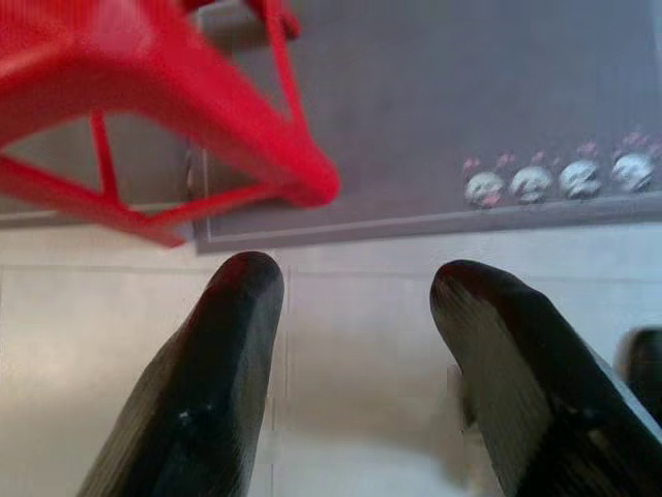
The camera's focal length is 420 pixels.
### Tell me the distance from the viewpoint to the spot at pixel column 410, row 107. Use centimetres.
64.6 centimetres

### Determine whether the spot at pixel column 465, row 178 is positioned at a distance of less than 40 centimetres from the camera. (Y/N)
N

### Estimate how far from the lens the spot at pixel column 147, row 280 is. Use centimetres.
74.6 centimetres

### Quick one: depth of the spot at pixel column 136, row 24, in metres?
0.241 metres

